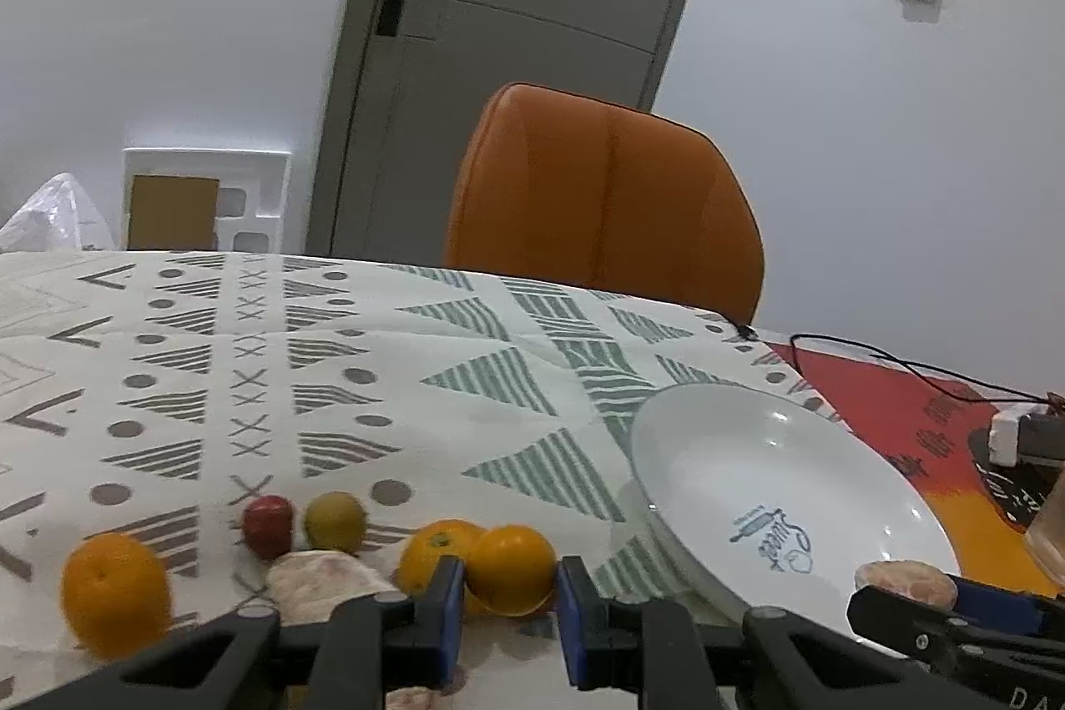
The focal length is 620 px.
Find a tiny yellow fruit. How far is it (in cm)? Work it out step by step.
Pixel: (336, 520)
Endpoints: (331, 549), (340, 492)
Apparent size = √((340 - 331)² + (549 - 492)²) = 58 px
True size ≈ 2.2 cm
Distance from the camera = focal length · true size / apparent size = 620 · 2.2 / 58 = 23.5 cm
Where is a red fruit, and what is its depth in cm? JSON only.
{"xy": [267, 520], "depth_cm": 22.1}
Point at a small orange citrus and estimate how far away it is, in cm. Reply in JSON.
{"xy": [113, 580], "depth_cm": 16.3}
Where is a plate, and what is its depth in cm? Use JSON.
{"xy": [768, 501], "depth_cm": 34.0}
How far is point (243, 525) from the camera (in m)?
0.221
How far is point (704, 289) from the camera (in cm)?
84.1
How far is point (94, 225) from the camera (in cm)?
124.1
